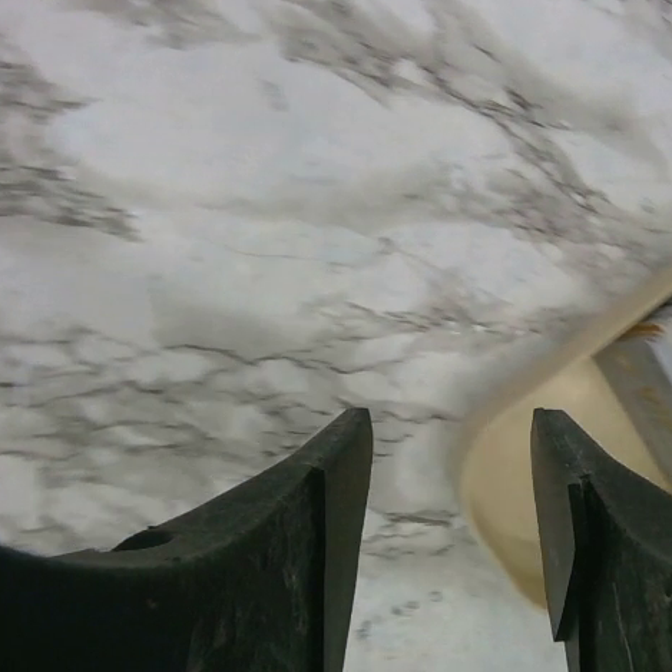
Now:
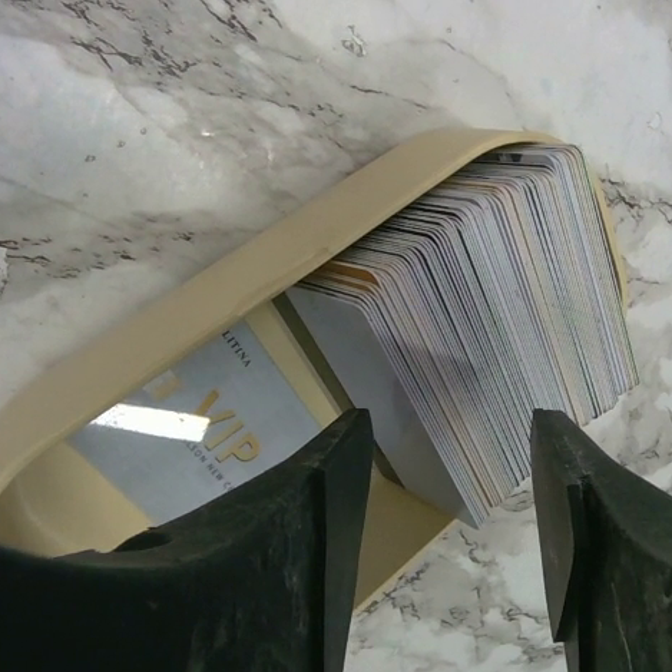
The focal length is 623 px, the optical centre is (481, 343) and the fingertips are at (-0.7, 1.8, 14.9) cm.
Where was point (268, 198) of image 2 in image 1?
[604, 296]
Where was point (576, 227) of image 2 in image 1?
out of view
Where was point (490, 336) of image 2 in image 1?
out of view
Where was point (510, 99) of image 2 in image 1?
out of view
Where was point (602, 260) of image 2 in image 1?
out of view
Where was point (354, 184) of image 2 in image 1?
[650, 283]
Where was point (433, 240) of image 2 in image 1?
out of view
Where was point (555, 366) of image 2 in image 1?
out of view
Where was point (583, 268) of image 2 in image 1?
out of view
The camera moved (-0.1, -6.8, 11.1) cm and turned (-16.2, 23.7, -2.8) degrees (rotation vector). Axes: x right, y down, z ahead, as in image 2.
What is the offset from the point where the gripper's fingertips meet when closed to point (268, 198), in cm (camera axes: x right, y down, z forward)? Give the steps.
Match in image 1: (604, 296)
Lens distortion: small
Without the rotation = (604, 296) rotated by (16.2, -23.7, 2.8) degrees = (347, 107)
Shift in y = 107 - 198 = -91 px
Pixels from centre = 107 - 343 = -236 px
Depth = (focal length * move down - pixels from centre * move ahead) / shift = (623 * (-6.8) - (-236) * 11.1) / (-91) = (-4236.4 - (-2619.6)) / (-91) = -1616.8 / (-91) = 17.8 cm
Right of the camera = (x - centre x) * depth / focal length = (268 - 481) * 17.8 / 623 = -6.1 cm
Down from the camera = (y - centre y) * depth / focal length = (198 - 343) * 17.8 / 623 = -4.1 cm
Offset = (right, down, depth) - fingertips = (-6.1, -4.1, 17.8) - (-0.7, 1.8, 14.9) = (-5.4, -5.9, 2.9) cm
Between the fingers? no
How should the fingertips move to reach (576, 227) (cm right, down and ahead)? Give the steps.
Match in image 1: out of view, so can't triangulate
Depth ≈ 16.8 cm
Right of the camera = (x - centre x) * depth / focal length = (576 - 481) * 16.8 / 623 = 2.6 cm
Down from the camera = (y - centre y) * depth / focal length = (227 - 343) * 16.8 / 623 = -3.1 cm
Offset = (right, down, depth) - fingertips = (2.6, -3.1, 16.8) - (-0.7, 1.8, 14.9) = (3.3, -4.9, 1.9) cm
Between the fingers? no
